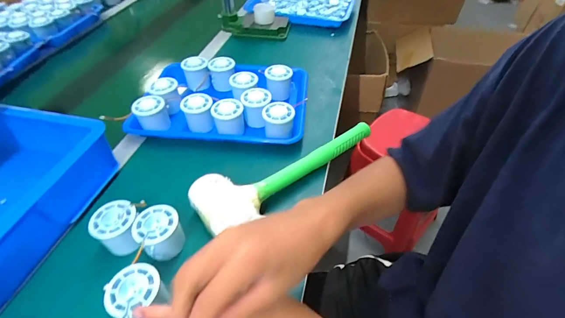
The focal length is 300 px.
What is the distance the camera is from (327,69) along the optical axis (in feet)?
2.443

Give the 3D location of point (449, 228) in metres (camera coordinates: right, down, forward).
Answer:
(0.189, 0.079, 0.338)

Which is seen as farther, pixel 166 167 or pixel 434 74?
pixel 434 74

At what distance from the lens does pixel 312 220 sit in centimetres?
27.4

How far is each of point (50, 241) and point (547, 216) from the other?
0.553 metres

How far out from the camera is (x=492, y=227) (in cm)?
27.3

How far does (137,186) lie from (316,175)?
1.116ft

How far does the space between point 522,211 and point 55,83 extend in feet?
4.012

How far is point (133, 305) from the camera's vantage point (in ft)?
1.038

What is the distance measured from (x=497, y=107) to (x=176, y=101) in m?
0.517

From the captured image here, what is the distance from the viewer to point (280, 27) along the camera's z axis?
2.758 feet

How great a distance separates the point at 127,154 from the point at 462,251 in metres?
0.553

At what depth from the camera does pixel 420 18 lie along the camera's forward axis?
146.7cm

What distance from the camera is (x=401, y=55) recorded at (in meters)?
1.386

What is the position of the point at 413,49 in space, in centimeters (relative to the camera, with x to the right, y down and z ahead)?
(61.6, -51.5, 140.3)

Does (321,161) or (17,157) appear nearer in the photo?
(321,161)

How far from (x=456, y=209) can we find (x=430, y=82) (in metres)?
1.277

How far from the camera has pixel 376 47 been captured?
1556mm

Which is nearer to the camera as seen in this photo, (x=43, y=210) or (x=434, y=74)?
(x=43, y=210)

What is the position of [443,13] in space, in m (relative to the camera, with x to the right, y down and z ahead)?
(0.800, -0.722, 1.480)

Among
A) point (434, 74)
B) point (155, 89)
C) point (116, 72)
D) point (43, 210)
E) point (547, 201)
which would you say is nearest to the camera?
point (547, 201)

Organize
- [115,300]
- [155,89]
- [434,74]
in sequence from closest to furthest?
[115,300], [155,89], [434,74]

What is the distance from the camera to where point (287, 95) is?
640 mm
